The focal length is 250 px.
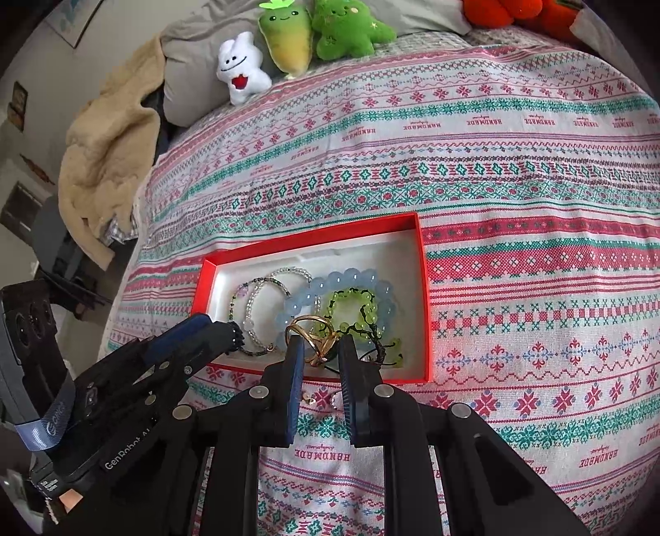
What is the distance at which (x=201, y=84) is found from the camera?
0.522m

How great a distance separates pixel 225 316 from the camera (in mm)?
205

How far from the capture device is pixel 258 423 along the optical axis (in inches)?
2.59

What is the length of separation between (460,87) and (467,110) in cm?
4.0

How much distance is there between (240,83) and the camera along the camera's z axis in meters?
0.443

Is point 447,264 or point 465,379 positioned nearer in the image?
point 465,379

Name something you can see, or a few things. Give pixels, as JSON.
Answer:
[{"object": "gold ring", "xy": [316, 336]}]

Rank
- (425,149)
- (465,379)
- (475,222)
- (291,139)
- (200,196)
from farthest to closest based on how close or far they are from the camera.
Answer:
(200,196) > (291,139) > (425,149) > (475,222) > (465,379)

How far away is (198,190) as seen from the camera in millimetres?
402

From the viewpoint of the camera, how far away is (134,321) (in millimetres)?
342

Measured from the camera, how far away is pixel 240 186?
12.32 inches

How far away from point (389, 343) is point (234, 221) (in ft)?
0.774

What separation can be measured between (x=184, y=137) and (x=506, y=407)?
0.983 m

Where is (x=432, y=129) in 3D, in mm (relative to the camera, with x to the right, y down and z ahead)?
(117, -160, 221)

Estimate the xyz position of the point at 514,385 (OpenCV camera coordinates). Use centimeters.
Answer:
(12.1, 6.8, 11.6)

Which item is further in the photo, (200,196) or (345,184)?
(200,196)

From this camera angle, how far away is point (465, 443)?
0.163 ft

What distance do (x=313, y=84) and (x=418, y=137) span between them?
0.680 ft
